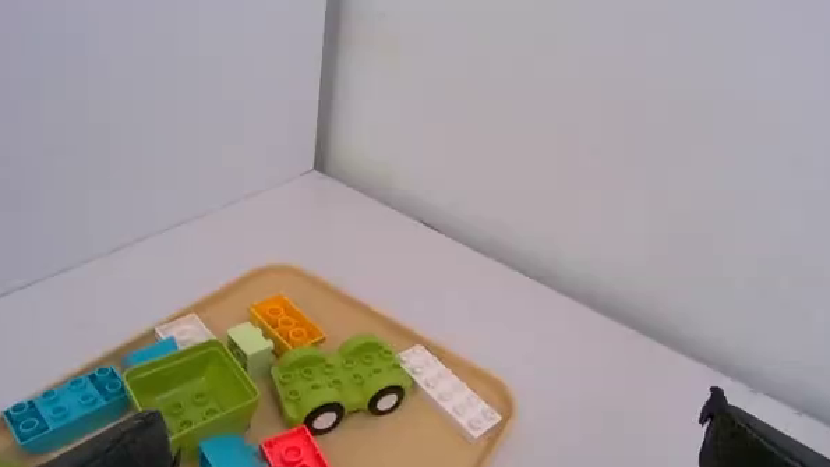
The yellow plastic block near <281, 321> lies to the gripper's left.
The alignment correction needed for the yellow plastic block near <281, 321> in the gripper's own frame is 12.4 cm to the left and 17.9 cm down.
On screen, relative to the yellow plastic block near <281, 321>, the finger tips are lower.
